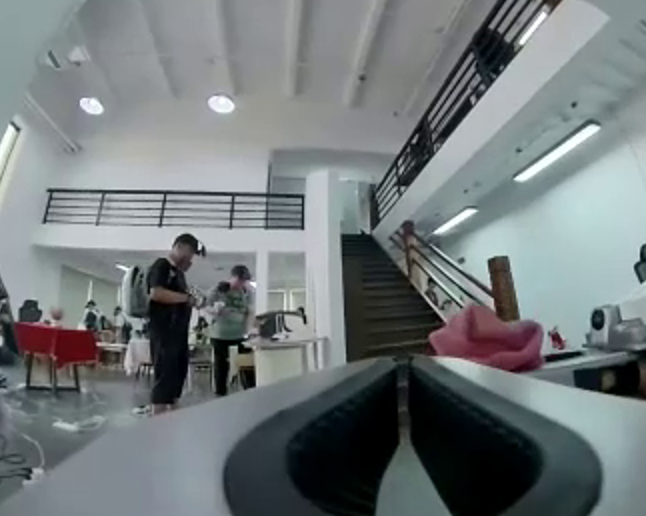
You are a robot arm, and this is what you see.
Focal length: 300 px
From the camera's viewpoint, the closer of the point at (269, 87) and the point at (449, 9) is the point at (449, 9).
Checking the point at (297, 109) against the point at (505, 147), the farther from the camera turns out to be the point at (297, 109).
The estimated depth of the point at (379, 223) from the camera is 20.0 feet.
